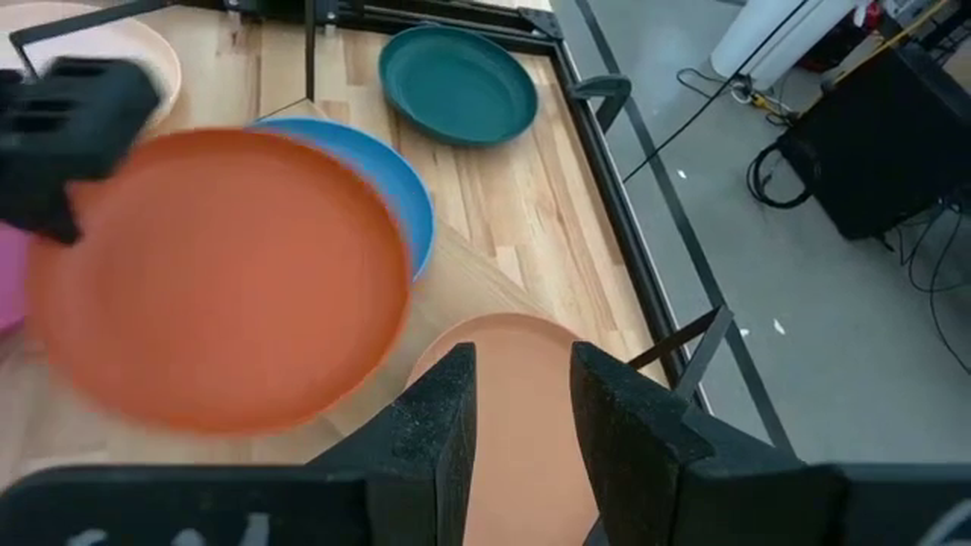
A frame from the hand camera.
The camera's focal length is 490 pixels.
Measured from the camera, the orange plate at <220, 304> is 297 millimeters away.
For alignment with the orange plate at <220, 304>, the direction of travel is left.
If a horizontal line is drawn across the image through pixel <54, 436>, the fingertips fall above it.
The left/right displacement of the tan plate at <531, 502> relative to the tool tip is 26 millimeters to the right.
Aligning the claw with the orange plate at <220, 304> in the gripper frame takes 170 millimeters to the left and 64 millimeters down.
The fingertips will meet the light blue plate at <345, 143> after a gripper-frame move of 141 millimeters to the left, 11 millimeters up and 381 millimeters forward.
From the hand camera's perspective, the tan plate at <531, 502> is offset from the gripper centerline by 235 millimeters down.
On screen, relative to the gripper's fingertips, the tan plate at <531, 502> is lower.
